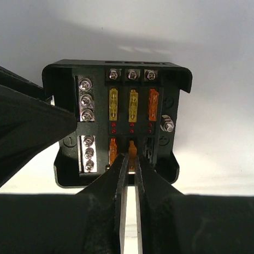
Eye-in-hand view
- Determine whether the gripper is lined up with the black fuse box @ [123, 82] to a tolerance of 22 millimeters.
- no
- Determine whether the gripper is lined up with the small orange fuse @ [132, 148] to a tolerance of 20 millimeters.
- yes
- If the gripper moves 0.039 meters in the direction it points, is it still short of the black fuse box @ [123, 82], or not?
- no
